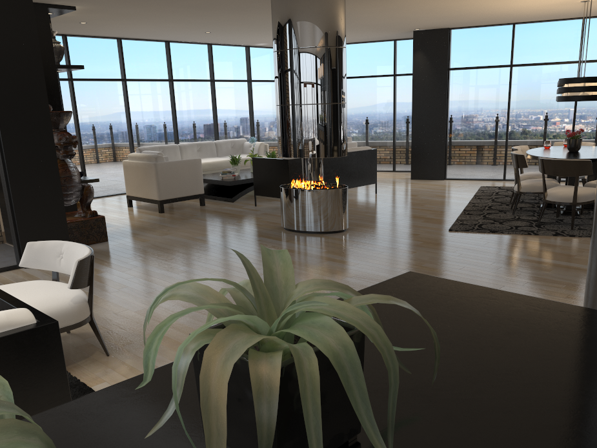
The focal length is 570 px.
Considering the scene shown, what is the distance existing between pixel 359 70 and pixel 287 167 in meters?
5.30

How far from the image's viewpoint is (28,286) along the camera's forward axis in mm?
3542

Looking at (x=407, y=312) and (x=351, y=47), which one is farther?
(x=351, y=47)

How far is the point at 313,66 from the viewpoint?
21.1ft

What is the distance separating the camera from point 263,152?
39.2 feet

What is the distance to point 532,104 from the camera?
10.3 m

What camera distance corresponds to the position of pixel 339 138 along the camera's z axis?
21.6 feet

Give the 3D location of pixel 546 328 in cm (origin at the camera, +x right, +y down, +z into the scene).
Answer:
(45, 19, 101)

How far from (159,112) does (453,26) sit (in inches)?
222

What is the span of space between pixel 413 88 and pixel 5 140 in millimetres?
7599

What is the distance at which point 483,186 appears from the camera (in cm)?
1002

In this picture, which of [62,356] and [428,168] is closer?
[62,356]

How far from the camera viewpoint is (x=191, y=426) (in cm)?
73

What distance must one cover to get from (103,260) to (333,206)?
2.62 meters

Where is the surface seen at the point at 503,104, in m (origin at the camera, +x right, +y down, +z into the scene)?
(3.73, -2.17, 10.52)

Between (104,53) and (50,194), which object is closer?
(50,194)

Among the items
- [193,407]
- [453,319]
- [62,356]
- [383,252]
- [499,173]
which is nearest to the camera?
[193,407]

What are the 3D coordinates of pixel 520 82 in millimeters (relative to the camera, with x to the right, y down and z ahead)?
(3961, -2515, 10345)

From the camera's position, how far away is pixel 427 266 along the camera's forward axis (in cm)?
525

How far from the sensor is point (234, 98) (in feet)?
40.8

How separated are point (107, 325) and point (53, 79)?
4.29m

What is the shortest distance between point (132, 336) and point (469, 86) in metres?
8.73

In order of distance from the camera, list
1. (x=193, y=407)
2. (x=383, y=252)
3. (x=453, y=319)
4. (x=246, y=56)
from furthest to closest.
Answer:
(x=246, y=56), (x=383, y=252), (x=453, y=319), (x=193, y=407)
